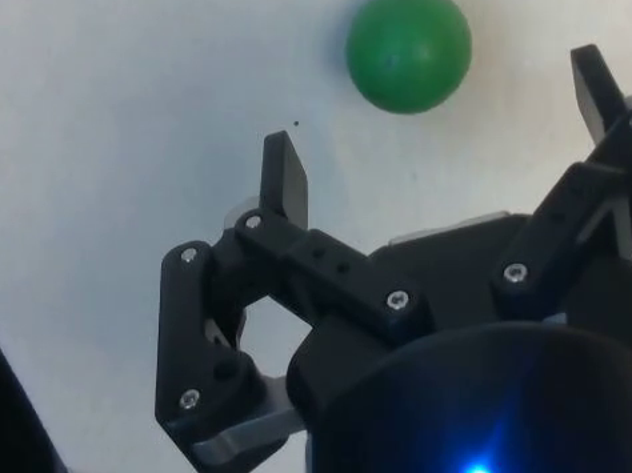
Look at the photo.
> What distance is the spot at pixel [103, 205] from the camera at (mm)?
Around 373 millimetres.
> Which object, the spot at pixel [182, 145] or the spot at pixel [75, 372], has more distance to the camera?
The spot at pixel [75, 372].
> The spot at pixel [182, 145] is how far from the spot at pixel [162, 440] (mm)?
Around 230 millimetres.
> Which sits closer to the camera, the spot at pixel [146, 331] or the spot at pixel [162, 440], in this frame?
The spot at pixel [146, 331].
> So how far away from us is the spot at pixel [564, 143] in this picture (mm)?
Around 331 millimetres.
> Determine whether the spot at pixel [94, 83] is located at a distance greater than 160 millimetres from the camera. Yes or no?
Yes.
